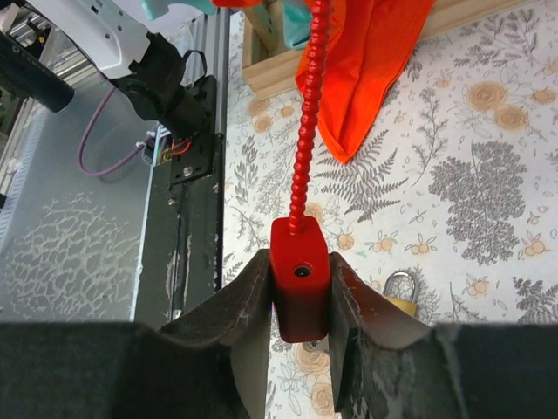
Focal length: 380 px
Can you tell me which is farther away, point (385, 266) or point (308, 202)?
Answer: Point (308, 202).
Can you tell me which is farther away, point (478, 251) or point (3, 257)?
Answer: Point (3, 257).
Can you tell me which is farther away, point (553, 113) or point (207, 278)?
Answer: Point (207, 278).
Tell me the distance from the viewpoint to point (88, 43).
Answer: About 43.6 centimeters.
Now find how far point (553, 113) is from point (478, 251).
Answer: About 16.3 centimeters.
